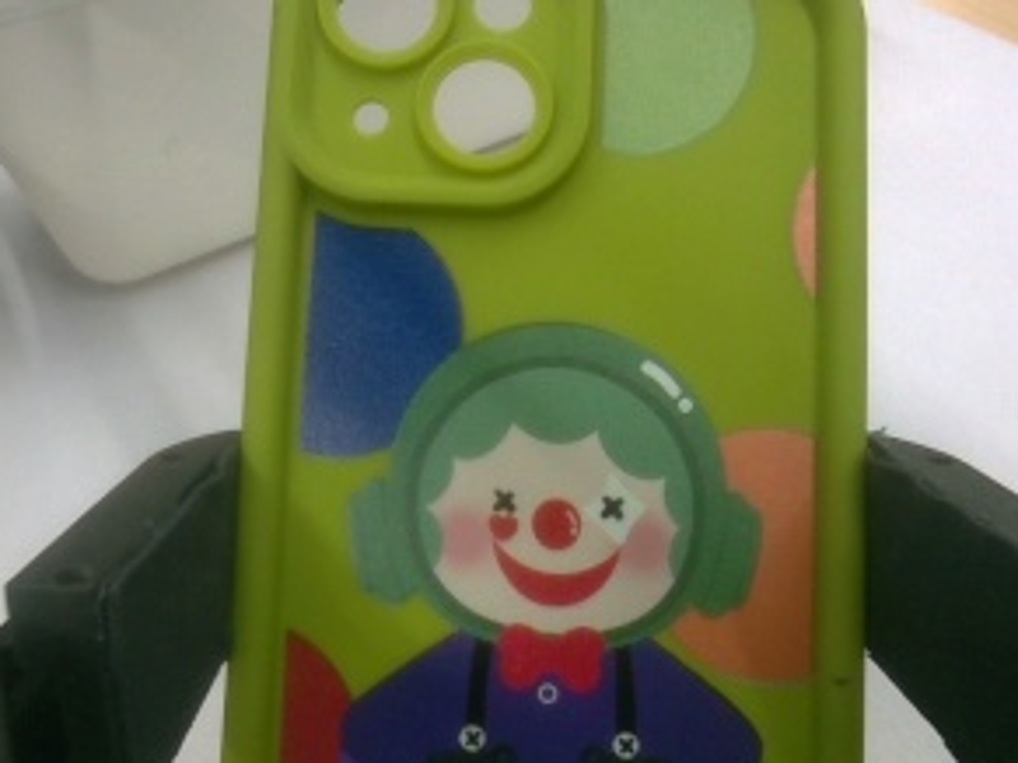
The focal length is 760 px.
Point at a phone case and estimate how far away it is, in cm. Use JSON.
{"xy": [550, 586], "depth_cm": 8.1}
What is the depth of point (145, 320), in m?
0.245
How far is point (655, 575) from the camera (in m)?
0.081
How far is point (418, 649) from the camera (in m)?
0.082
